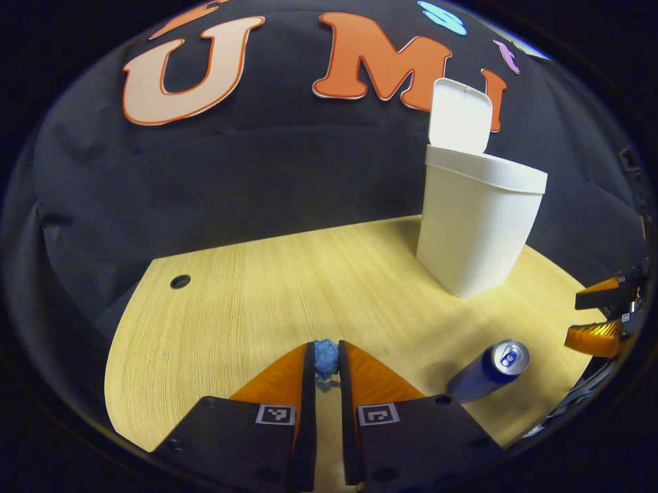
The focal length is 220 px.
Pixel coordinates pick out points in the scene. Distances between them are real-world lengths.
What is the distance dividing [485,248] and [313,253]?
32.7 centimetres

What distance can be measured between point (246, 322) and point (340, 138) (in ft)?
1.39

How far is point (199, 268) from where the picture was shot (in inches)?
15.49

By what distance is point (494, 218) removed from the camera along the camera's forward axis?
26.0 centimetres

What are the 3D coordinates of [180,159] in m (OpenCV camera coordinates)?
(-0.272, -0.185, 0.308)

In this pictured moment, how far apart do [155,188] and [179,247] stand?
0.16m

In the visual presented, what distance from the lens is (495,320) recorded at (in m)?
0.28

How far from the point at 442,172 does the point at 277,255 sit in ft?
1.19

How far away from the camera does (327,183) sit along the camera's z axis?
46.4 centimetres

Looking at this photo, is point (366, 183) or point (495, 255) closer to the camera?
point (495, 255)

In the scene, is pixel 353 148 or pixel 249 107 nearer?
pixel 249 107

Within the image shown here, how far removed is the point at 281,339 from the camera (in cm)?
27.0

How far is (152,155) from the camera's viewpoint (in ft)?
0.90

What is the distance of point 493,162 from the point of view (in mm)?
223

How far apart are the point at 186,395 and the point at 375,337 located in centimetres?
27.6

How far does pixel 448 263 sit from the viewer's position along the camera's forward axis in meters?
0.35

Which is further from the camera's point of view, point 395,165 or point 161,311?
point 395,165

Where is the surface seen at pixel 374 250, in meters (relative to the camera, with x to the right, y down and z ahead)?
(0.099, 0.009, 0.467)

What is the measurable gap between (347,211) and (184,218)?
37.9cm

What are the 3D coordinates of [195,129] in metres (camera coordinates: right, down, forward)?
(-0.238, -0.241, 0.285)

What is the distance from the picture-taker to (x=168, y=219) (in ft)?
1.19
